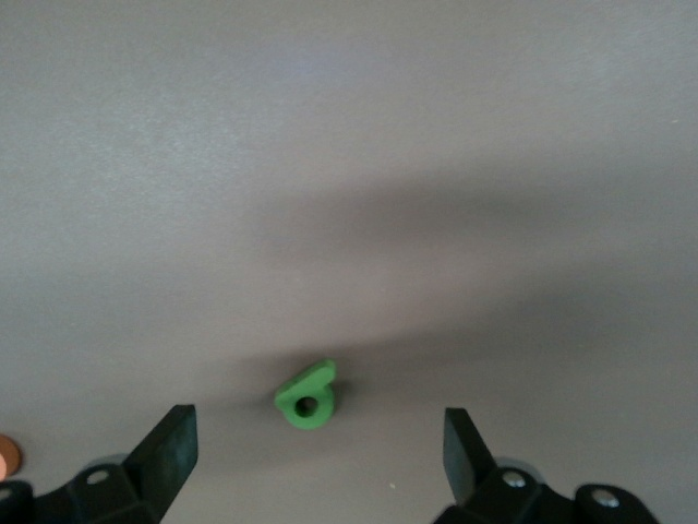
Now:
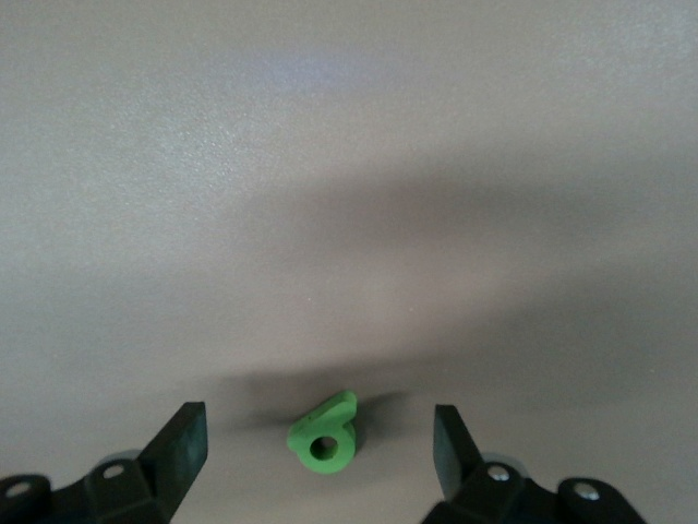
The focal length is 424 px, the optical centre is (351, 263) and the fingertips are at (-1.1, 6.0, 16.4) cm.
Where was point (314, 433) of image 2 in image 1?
[298, 394]
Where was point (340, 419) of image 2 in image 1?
[321, 382]
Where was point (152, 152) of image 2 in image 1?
[165, 149]
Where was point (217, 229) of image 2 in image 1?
[220, 218]
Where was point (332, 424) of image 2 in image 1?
[314, 386]
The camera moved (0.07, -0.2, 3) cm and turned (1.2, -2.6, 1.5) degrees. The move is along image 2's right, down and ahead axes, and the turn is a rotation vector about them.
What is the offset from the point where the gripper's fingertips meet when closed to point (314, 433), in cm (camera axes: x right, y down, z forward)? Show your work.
Match in image 1: (298, 394)
Lens distortion: small
With the camera's turn undone = (298, 394) rotated by (-1.2, 2.6, -1.5) degrees = (321, 404)
Shift in y = 404 - 433 = -29 px
Pixels from centre = 404 - 263 = 141 px
Depth = (focal length * move down - pixels from centre * move ahead) / shift = (424 * (-0.2) - 141 * 3) / (-29) = (-84.8 - 423) / (-29) = -507.8 / (-29) = 17.5 cm
Right of the camera = (x - centre x) * depth / focal length = (314 - 351) * 17.5 / 424 = -1.5 cm
Down from the camera = (y - centre y) * depth / focal length = (433 - 263) * 17.5 / 424 = 7.0 cm
From the fingertips = (right, down, depth) - fingertips = (-1.5, 7.0, 17.5) - (-1.1, 6.0, 16.4) = (-0.4, 1.0, 1.1) cm
Between the fingers? maybe
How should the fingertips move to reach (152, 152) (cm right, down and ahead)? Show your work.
Match in image 1: (165, 149)
Lens distortion: small
With the camera's turn undone = (165, 149) rotated by (-1.2, 2.6, -1.5) degrees = (186, 165)
Shift in x = 186 - 152 = 34 px
Pixels from centre = 186 - 351 = -165 px
Depth = (focal length * move right - pixels from centre * move ahead) / shift = (424 * 0.07 - (-165) * 3) / 34 = (29.68 - (-495)) / 34 = 524.68 / 34 = 15.4 cm
Right of the camera = (x - centre x) * depth / focal length = (152 - 351) * 15.4 / 424 = -7.2 cm
Down from the camera = (y - centre y) * depth / focal length = (152 - 263) * 15.4 / 424 = -4.0 cm
From the fingertips = (right, down, depth) - fingertips = (-7.2, -4.0, 15.4) - (-1.1, 6.0, 16.4) = (-6.1, -10.0, -1.0) cm
Between the fingers? no
